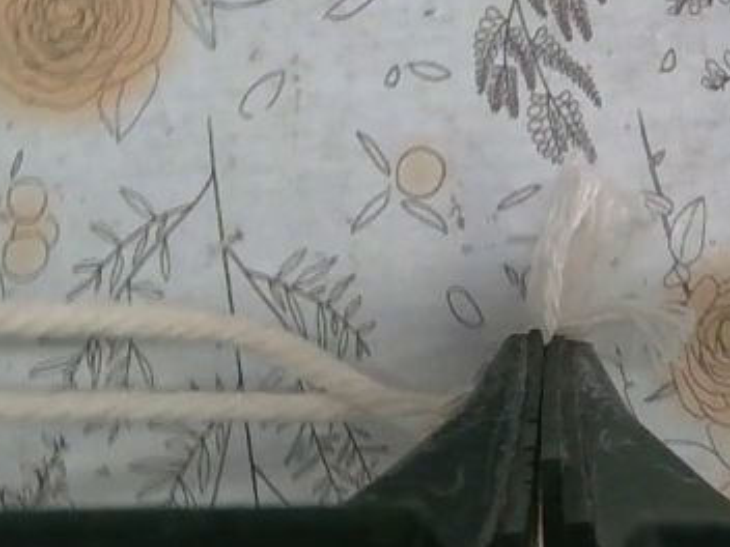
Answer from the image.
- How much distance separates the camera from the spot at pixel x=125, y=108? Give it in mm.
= 181
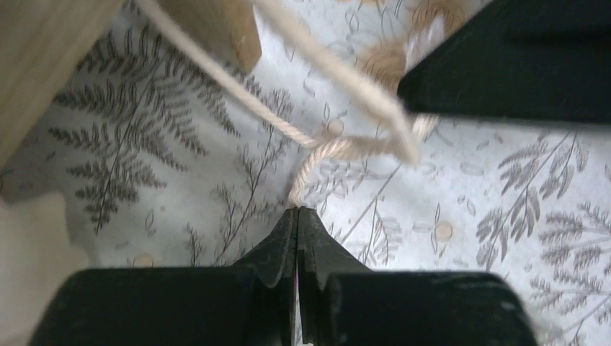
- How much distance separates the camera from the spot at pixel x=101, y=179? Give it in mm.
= 149
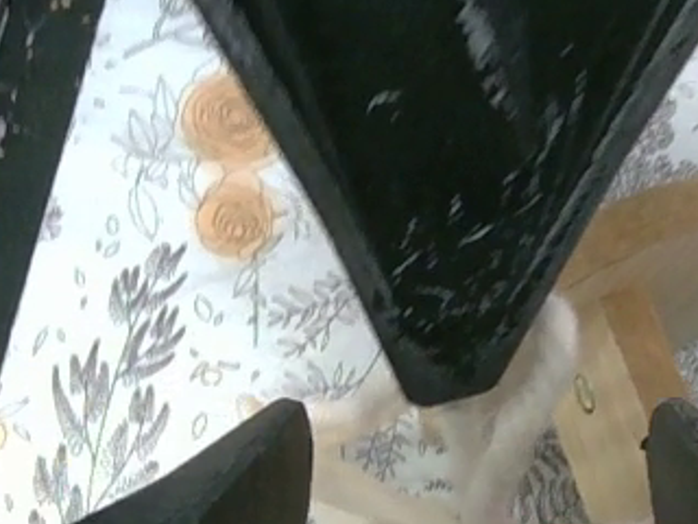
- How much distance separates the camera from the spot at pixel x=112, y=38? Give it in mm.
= 359
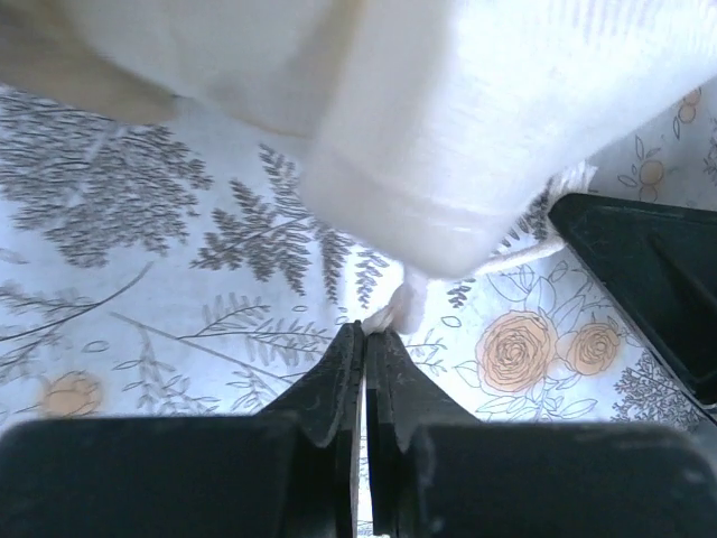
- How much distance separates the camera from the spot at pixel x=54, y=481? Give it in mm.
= 31
